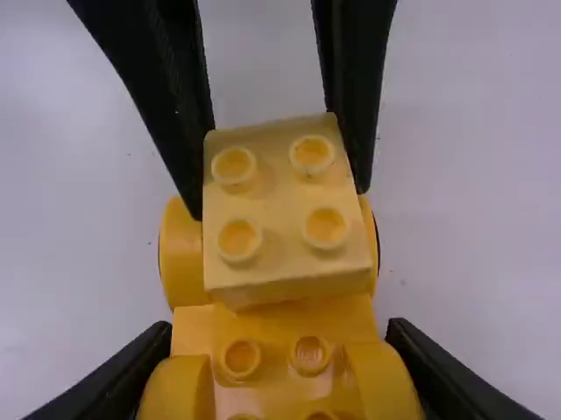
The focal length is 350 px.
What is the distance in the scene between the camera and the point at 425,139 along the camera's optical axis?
0.14 meters

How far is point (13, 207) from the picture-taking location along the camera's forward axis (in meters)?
0.13

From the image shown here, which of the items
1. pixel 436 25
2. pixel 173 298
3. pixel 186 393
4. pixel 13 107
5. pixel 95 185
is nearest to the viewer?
pixel 186 393

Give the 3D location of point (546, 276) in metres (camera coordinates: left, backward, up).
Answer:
(-0.085, -0.110, -0.020)

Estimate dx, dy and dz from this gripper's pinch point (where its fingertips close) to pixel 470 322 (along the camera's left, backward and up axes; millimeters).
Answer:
(-56, -8, 2)

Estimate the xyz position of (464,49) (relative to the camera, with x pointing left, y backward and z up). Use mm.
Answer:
(-94, -175, 85)

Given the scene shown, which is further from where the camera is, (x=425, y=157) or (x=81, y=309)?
(x=425, y=157)

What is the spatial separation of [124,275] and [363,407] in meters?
0.08

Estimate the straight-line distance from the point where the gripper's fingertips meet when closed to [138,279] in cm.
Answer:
5.3

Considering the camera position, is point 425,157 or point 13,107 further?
point 13,107

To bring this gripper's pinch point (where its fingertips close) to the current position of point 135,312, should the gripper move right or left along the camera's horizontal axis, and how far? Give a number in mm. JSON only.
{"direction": "left", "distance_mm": 46}

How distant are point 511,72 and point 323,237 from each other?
159 millimetres

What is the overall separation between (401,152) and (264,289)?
0.314 ft

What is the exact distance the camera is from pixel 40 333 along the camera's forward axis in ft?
0.34

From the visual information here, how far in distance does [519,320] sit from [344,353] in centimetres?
6.3

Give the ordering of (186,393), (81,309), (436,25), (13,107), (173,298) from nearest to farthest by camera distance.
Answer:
(186,393) < (173,298) < (81,309) < (13,107) < (436,25)

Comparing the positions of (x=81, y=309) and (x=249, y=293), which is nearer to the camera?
(x=249, y=293)

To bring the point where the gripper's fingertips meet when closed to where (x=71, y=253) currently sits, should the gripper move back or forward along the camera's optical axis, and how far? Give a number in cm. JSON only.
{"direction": "forward", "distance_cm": 2.4}

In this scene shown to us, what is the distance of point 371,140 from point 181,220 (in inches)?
1.99

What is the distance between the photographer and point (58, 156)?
0.14 meters

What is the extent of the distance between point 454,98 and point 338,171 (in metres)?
0.11

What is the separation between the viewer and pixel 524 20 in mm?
188

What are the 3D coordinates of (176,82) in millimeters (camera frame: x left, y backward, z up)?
(20, -66, 25)

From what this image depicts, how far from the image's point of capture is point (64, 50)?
0.602 ft

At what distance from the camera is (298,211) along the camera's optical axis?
70 mm

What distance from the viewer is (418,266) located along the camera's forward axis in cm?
11.2

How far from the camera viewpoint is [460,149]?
13.9cm
